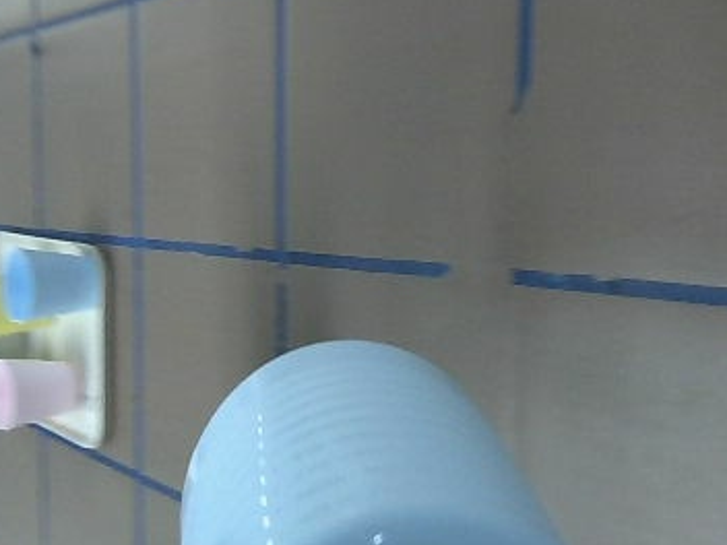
How far away from the viewer does point x=232, y=473 sit?
Answer: 16.0 centimetres
Point x=253, y=193 is how far from point x=17, y=67?
Answer: 52.9 centimetres
Distance of point x=255, y=537 from the lens?
Answer: 13.4 centimetres
Please report the distance between the lens and point x=17, y=67.
Answer: 115.8 centimetres
